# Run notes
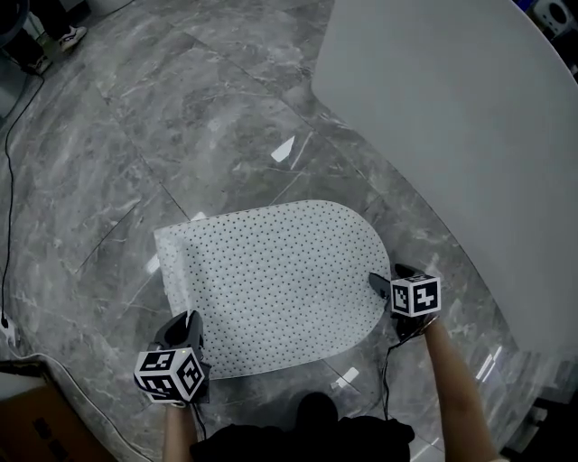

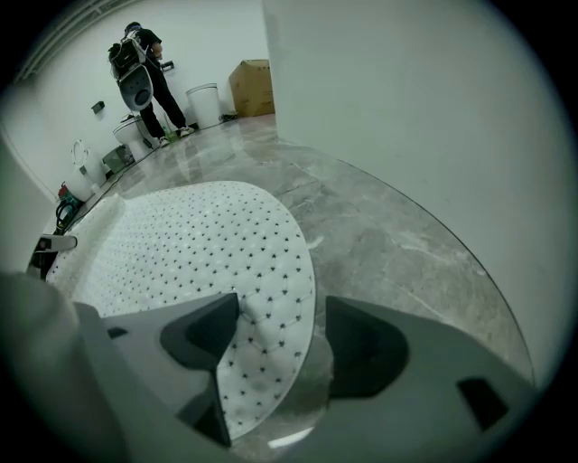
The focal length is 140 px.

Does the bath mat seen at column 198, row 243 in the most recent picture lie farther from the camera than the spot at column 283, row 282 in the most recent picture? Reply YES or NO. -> YES
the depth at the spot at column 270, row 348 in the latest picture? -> about 7.9 cm
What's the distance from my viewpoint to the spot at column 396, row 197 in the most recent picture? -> about 17.6 cm
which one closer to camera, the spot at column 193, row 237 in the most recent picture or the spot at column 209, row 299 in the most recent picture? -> the spot at column 209, row 299 in the most recent picture
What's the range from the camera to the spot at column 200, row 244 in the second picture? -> about 14.0 cm
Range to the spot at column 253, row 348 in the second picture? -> about 7.8 cm
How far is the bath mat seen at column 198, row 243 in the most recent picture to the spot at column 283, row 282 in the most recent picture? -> about 10.7 cm
